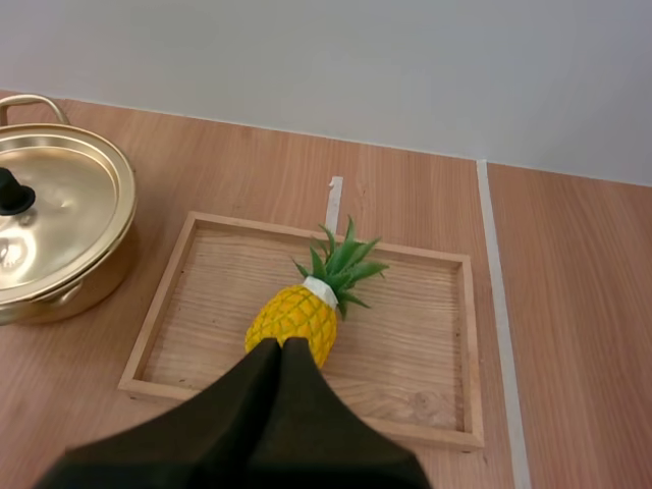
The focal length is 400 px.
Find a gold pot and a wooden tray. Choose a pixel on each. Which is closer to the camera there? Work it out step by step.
Gold pot: at (68, 247), depth: about 27.8 cm
Wooden tray: at (401, 366), depth: about 31.6 cm
Comparison: 27.8 < 31.6
Closer to the camera: gold pot
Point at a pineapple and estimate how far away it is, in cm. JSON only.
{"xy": [302, 310], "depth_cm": 27.4}
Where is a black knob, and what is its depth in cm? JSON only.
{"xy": [16, 198], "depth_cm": 27.8}
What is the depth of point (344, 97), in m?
0.411
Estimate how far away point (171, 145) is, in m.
0.434
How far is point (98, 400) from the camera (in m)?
0.291
